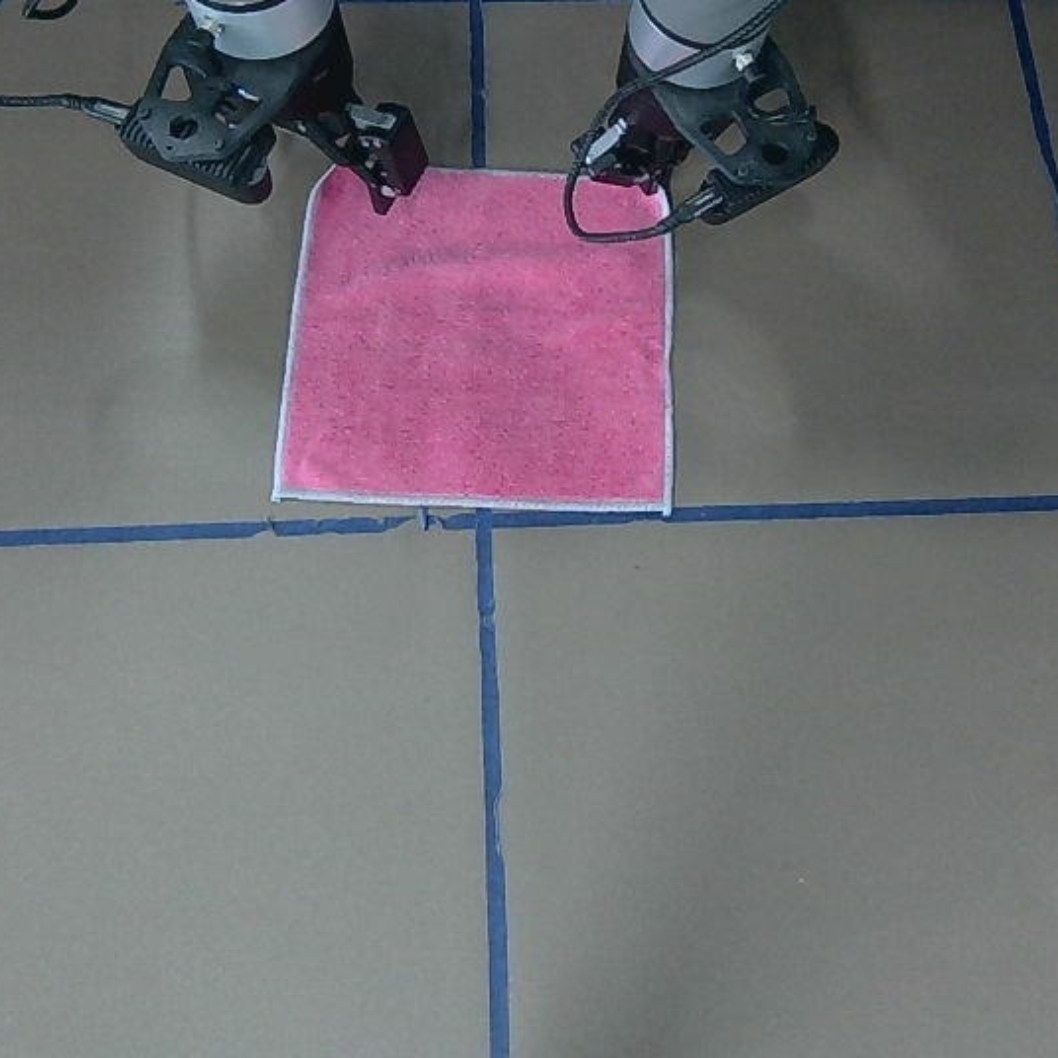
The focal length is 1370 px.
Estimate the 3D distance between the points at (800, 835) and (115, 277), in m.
0.545
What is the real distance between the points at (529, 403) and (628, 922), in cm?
30.8
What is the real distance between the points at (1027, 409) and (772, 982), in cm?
38.3
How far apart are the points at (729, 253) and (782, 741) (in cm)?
31.9
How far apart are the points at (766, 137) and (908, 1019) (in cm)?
47.9
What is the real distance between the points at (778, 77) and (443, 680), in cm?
39.0
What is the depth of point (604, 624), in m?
0.810
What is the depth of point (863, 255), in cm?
91.9
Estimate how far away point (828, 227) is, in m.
0.928
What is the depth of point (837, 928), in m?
0.748
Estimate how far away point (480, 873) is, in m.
0.749
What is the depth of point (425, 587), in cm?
81.5
